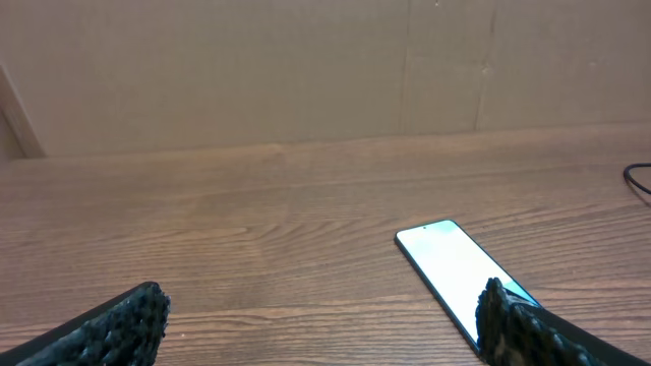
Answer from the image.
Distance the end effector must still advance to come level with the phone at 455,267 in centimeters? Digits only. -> 18.2
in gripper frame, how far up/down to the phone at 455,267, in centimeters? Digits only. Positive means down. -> 14.3
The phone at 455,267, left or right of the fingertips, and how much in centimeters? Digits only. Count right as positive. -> 12.6
